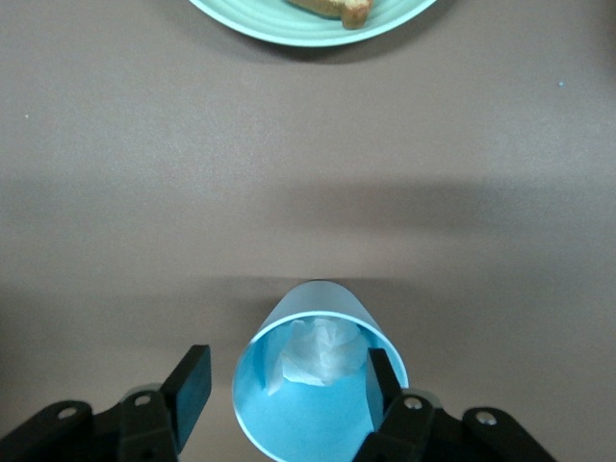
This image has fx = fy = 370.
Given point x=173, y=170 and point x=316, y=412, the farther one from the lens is point x=173, y=170.
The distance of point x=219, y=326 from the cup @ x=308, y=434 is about 9.6 cm.
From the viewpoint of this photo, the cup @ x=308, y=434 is 17.6 cm away.
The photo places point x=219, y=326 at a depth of 24.4 cm.
